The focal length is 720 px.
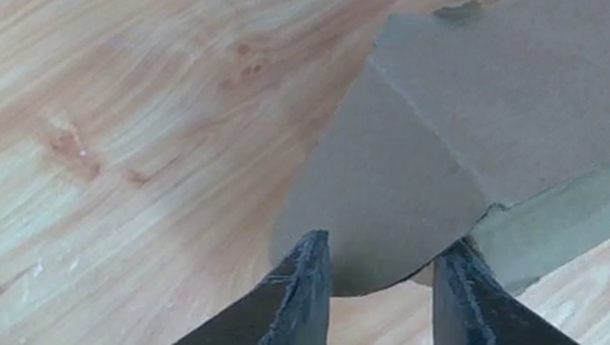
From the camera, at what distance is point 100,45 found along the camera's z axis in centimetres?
34.3

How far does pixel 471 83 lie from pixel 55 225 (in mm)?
247

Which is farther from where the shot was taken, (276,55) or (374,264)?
(276,55)

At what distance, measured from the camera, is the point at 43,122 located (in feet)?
1.11

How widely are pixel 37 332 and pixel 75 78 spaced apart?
11.6 centimetres

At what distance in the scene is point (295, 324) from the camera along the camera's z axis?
0.325ft

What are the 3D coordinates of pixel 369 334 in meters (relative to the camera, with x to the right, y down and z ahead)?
(0.032, 0.078, 0.343)

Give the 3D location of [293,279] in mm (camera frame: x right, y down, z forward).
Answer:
(-2, 17, 117)

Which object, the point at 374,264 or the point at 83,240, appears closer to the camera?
the point at 374,264

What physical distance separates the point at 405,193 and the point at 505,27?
0.04m

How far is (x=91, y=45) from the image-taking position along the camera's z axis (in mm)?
342

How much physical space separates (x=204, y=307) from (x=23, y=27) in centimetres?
15.3

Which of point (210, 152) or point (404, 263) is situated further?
point (210, 152)

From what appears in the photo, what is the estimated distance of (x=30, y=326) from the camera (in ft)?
1.09

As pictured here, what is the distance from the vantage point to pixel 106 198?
1.110 feet

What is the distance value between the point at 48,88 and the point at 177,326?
0.406 feet

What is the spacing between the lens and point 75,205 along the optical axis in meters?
0.34

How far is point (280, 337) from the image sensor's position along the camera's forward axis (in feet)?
0.31

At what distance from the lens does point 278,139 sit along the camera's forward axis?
34.6cm

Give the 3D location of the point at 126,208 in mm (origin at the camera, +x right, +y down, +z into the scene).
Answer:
(-80, 17, 339)

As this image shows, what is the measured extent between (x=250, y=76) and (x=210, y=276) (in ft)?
0.32
